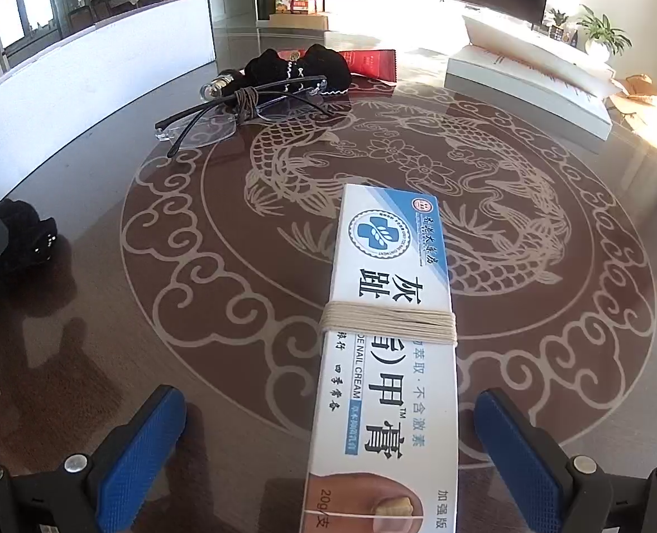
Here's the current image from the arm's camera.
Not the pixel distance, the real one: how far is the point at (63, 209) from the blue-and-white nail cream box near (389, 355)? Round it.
Between the point at (63, 209) and the blue-and-white nail cream box near (389, 355), the distance is 23 centimetres.
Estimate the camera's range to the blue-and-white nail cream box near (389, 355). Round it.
The photo places the blue-and-white nail cream box near (389, 355) at a depth of 9 centimetres.
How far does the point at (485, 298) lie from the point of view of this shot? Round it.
The point at (485, 298) sits 14 centimetres from the camera.
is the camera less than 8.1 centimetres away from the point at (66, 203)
No.
